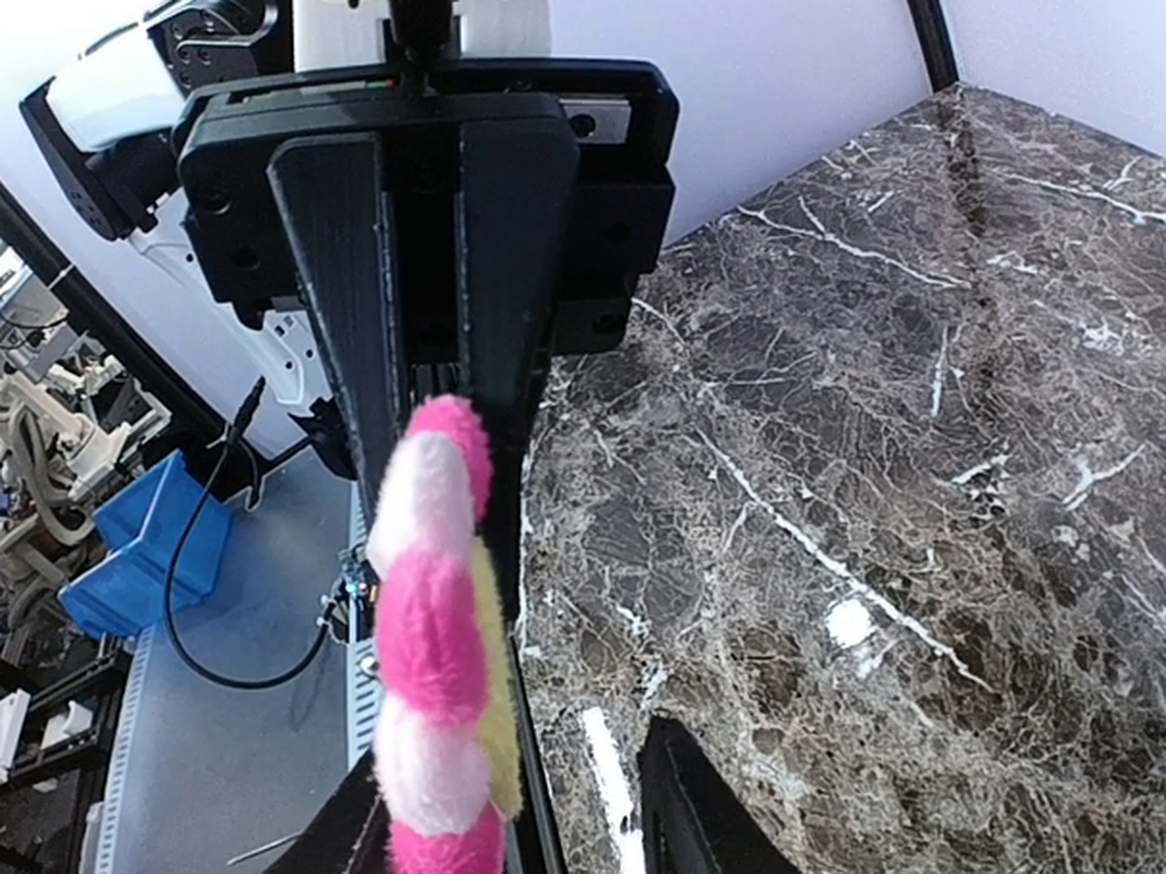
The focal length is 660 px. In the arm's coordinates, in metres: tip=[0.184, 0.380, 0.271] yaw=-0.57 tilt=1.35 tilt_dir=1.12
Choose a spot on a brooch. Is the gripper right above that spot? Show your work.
Brooch: pixel (433, 644)
Going straight down, the gripper lands: below the picture
Gap right in the picture: about 0.015 m
Gap up in the picture: about -0.010 m (measured in the arm's xy plane; from this camera angle, the point appears above the landing spot)
Picture right, in the arm's axes = (cos(yaw), sin(yaw)) = (cos(-0.57), sin(-0.57)) = (0.842, -0.540)
Picture up, in the arm's axes = (-sin(yaw), cos(yaw)) = (0.540, 0.842)
Move = gap right * picture right + gap up * picture up = 0.015 * (0.842, -0.540) + (-0.010) * (0.540, 0.842) = (0.007, -0.017) m
New position = tip + move = (0.184, 0.380) + (0.007, -0.017) = (0.191, 0.363) m
Distance to move = sqrt(0.007^2 + (-0.017)^2) = 0.018 m
Lined up (within 0.02 m)? 0.018 < 0.02, so yes
